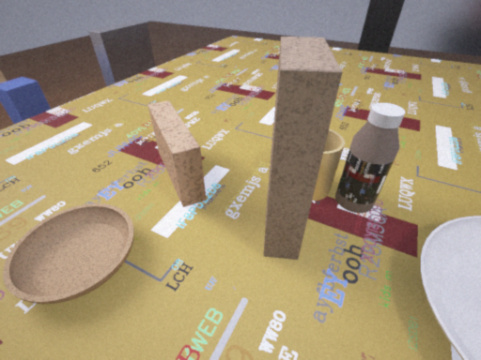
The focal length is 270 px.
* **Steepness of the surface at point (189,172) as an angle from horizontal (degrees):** 90 deg
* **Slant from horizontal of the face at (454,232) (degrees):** 46 deg
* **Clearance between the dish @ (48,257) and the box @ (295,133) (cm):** 13.1 cm
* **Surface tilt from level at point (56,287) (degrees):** 0 deg
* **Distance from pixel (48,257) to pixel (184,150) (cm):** 17.6 cm
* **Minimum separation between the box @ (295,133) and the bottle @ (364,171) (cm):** 5.3 cm
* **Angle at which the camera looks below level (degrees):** 40 deg
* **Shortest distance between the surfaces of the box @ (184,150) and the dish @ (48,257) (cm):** 6.0 cm
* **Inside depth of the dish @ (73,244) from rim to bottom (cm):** 1.8 cm
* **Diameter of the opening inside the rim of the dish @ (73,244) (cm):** 10.5 cm
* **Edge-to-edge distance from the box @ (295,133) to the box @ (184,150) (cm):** 7.6 cm
